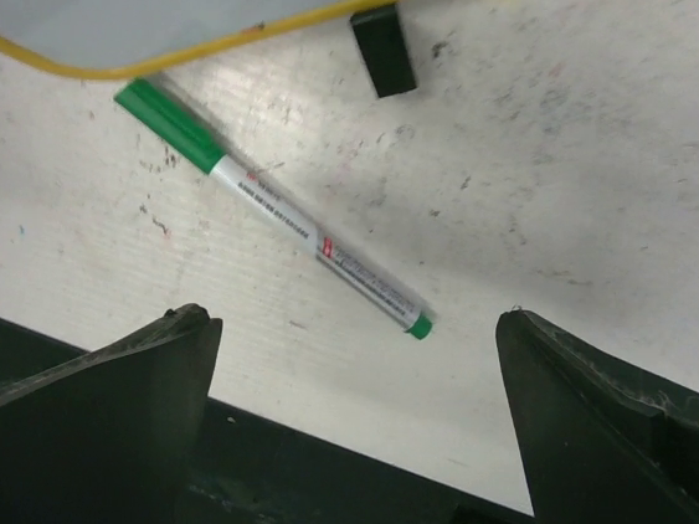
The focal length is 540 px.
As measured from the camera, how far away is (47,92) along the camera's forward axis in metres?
0.20

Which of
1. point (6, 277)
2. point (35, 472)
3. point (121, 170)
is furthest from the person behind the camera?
point (6, 277)

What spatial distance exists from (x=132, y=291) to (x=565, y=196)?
0.18 meters

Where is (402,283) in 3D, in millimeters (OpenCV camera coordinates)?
(21, 8, 209)

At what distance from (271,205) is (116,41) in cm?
7.5

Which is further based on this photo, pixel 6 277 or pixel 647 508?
pixel 6 277

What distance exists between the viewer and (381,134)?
0.605ft

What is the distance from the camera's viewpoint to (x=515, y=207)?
0.616ft

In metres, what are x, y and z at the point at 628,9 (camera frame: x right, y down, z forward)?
(0.083, -0.075, 0.154)

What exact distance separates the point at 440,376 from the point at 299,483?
3.79 inches

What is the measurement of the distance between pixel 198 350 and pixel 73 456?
0.06 m

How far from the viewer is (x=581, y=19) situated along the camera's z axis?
6.20 inches

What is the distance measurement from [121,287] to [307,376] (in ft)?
0.29

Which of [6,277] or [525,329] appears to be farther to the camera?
[6,277]

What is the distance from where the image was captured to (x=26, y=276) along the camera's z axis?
23.8 centimetres

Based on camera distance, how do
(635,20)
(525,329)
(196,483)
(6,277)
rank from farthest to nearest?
(196,483), (6,277), (635,20), (525,329)

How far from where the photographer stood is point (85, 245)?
0.23m

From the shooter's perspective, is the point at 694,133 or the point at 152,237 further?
the point at 152,237

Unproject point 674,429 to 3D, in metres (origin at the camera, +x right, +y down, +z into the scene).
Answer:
(0.039, 0.020, 0.063)

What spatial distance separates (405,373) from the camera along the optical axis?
0.23 metres

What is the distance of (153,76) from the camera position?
189 mm

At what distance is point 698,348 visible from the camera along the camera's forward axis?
199 mm

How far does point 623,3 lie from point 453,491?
0.21 metres
